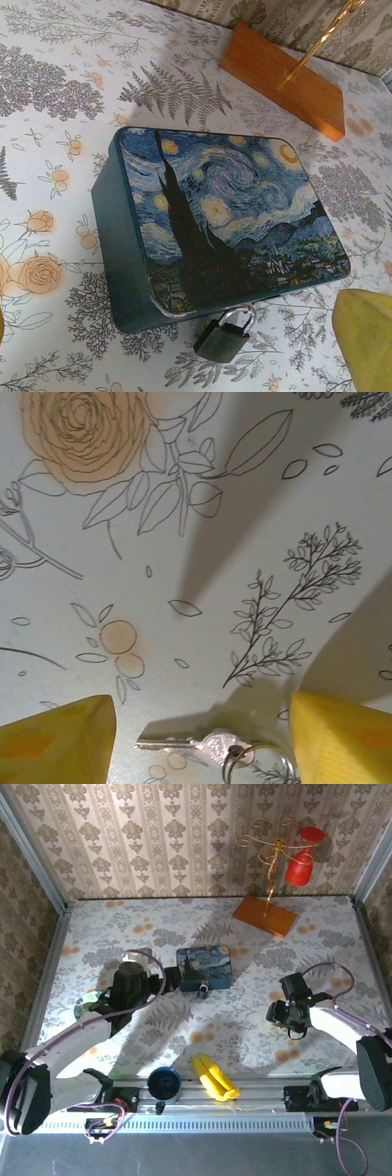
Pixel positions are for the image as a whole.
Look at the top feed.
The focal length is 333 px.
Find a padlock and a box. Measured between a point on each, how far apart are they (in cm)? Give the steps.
Padlock: pixel (226, 336), depth ≈ 23.2 cm
Box: pixel (226, 213), depth ≈ 22.7 cm
Offset across the image ≈ 8.7 cm
Depth offset = 23.2 − 22.7 = 0.5 cm
Distance = √(offset across the image² + depth offset²) = √(8.7² + 0.5²) = 8.7 cm
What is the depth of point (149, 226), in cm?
19.6
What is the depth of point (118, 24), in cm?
41.6
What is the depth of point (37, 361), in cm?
20.3
